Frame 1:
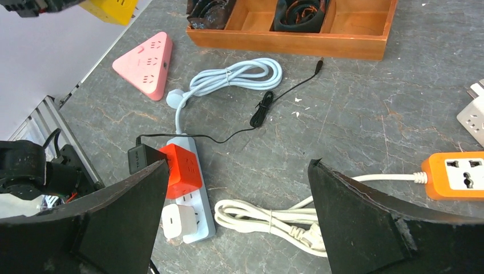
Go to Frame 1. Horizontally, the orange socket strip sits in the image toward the right.
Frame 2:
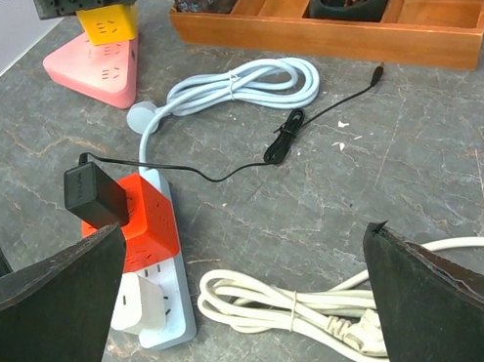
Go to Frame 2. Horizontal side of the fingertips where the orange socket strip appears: left
